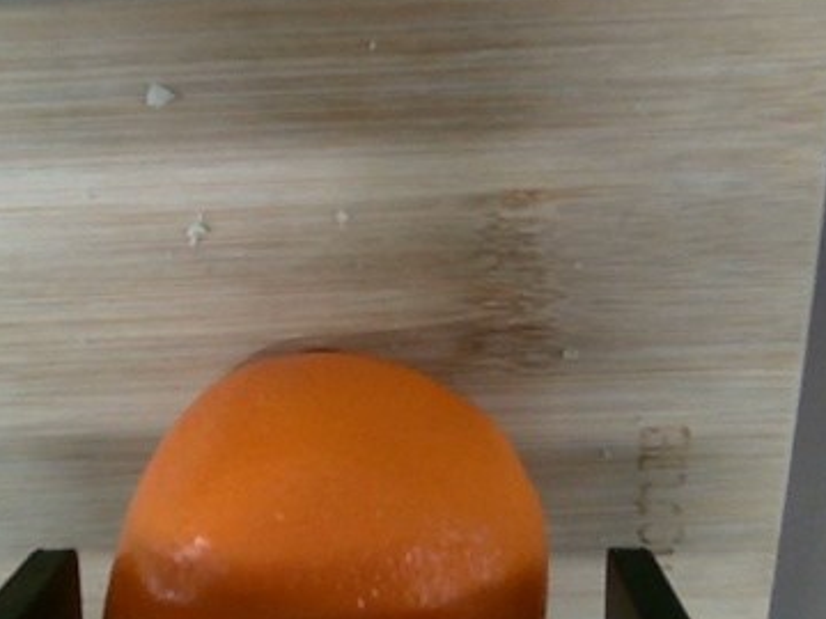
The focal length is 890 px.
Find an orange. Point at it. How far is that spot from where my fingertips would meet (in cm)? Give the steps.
Where the fingertips would meet: at (346, 568), depth ≈ 16.4 cm
Orange: at (331, 576), depth ≈ 12.1 cm
Ahead = object depth - fingertip depth = 12.1 - 16.4 = -4.3 cm
Right of the fingertips ≈ 0.1 cm
Down from the fingertips ≈ -1.5 cm
Straight-line distance = √(ahead² + right² + down²) = √((-4.3)² + 0.1² + (-1.5)²) = 4.6 cm
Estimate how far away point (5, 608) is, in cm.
12.8
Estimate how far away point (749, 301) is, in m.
0.164
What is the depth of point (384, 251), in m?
0.160
